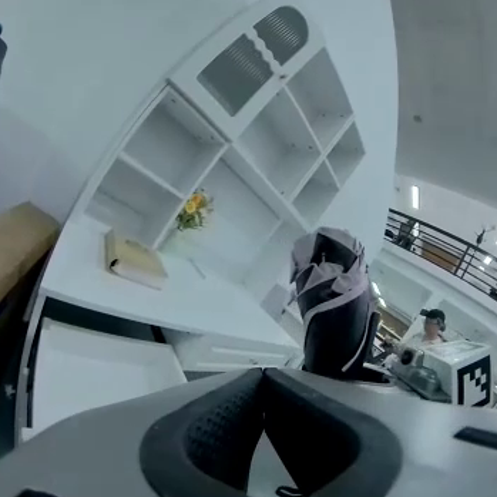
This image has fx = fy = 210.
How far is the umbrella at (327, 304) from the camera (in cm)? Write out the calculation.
Actual span ≈ 7.9 cm
Edge pixels: (298, 308), (373, 298)
Apparent span = sqrt((373 - 298)^2 + (308 - 298)^2) = 76 px
Depth = focal length * actual span / apparent span = 210 * 7.9 / 76 = 21.8 cm
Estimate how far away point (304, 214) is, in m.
1.358
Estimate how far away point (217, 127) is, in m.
0.673
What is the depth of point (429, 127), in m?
3.422
